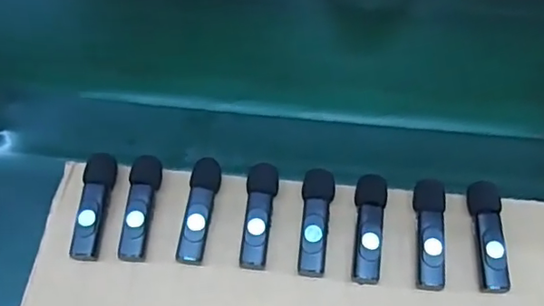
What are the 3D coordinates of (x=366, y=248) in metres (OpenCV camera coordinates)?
(0.054, 0.055, 0.323)

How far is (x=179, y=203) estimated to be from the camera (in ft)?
1.151

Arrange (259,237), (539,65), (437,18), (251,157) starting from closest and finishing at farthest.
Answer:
(259,237) → (251,157) → (539,65) → (437,18)

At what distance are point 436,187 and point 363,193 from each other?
0.147ft

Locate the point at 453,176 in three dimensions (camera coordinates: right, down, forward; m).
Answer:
(0.127, 0.016, 0.392)

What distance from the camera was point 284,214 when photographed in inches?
13.62

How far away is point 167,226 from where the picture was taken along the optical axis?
0.345 metres

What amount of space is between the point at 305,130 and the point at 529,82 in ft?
0.633

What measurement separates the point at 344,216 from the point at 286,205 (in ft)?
0.120

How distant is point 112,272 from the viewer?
0.327 meters

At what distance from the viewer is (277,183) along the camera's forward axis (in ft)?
1.143

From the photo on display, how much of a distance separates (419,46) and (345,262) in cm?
25.8

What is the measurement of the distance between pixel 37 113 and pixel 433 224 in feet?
0.941

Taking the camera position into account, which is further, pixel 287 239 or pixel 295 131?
pixel 295 131

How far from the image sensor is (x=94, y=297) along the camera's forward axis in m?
0.320

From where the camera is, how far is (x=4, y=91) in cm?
41.4

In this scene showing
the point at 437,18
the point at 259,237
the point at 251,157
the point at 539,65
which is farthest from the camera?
the point at 437,18

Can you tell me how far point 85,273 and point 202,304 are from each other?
7.0 centimetres

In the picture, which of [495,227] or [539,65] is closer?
[495,227]

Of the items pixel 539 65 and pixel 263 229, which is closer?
pixel 263 229

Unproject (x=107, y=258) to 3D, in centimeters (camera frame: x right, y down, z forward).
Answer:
(-9.7, 6.2, 33.1)

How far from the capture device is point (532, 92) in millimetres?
443

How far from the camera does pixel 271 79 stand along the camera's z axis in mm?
472
